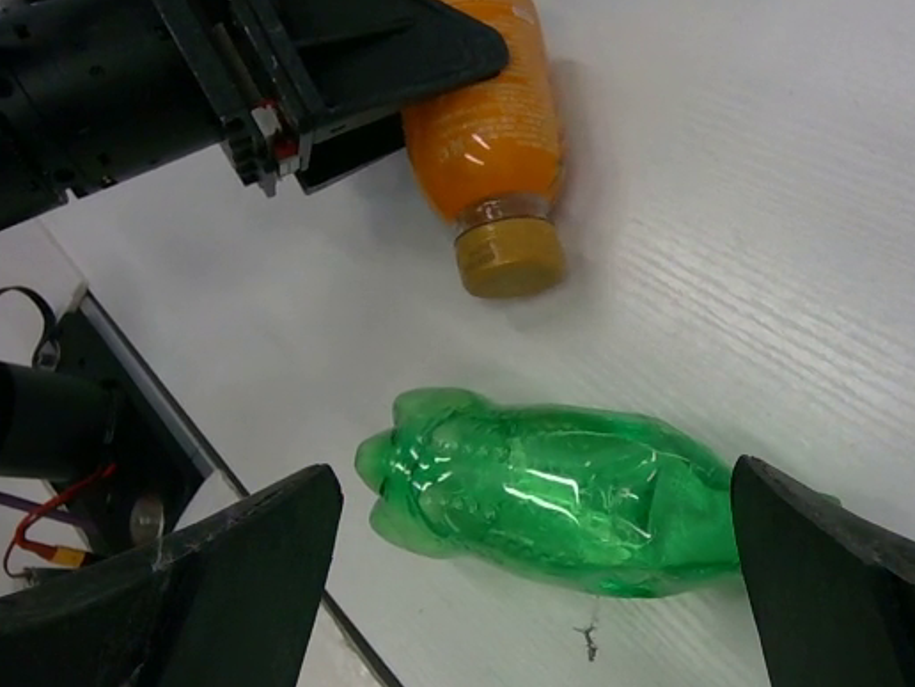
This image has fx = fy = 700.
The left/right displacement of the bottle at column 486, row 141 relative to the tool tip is 20 millimeters to the left.
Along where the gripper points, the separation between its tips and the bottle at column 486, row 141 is 148 millimeters.
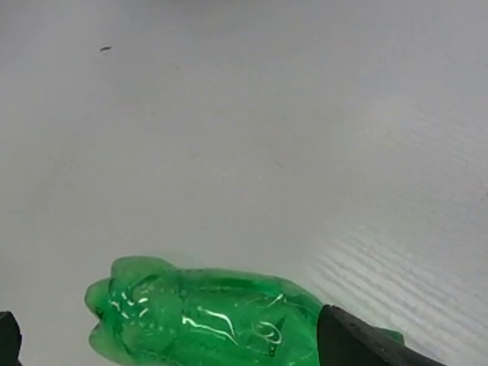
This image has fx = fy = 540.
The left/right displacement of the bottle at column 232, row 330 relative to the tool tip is 28 millimeters to the right.
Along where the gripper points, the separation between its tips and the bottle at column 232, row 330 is 55 millimeters.
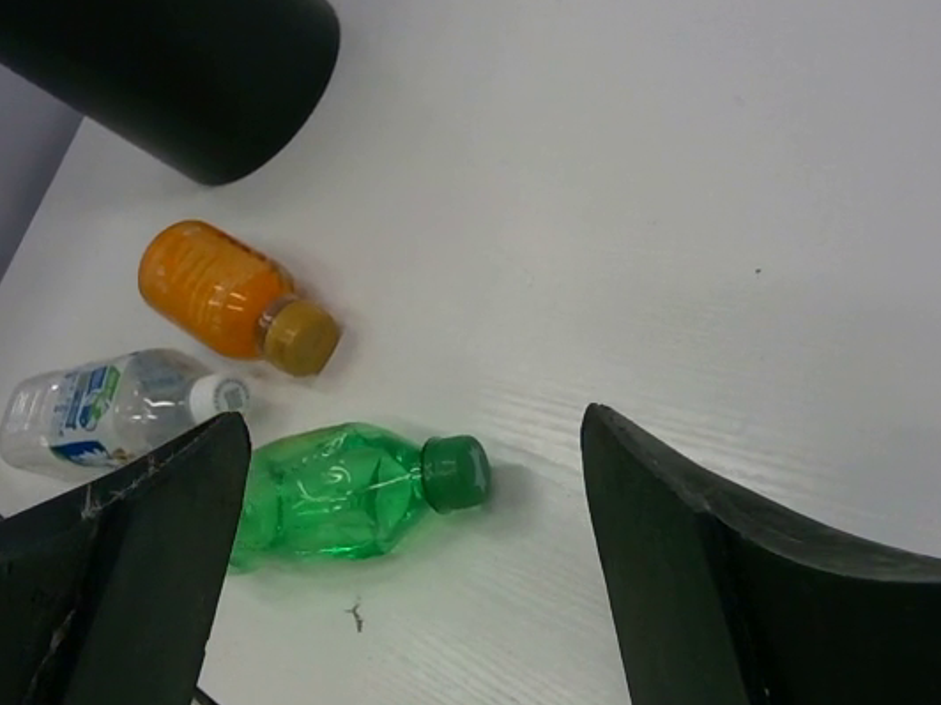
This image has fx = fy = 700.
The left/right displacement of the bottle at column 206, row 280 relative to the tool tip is 120 millimeters to the left.
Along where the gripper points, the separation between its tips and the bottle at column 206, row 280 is 186 millimeters.
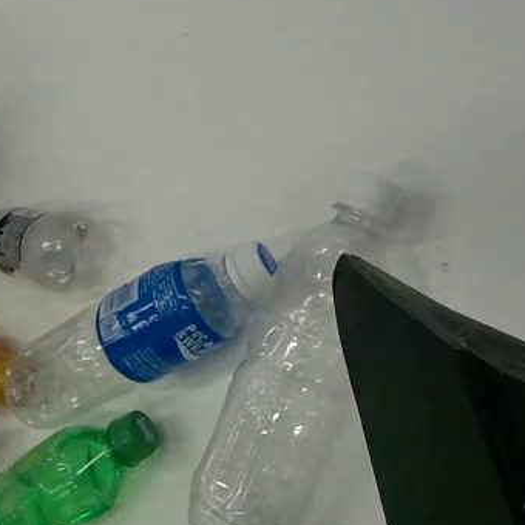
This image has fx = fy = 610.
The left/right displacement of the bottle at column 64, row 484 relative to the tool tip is 69 millimeters to the left.
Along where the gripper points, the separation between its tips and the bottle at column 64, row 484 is 27 millimeters.
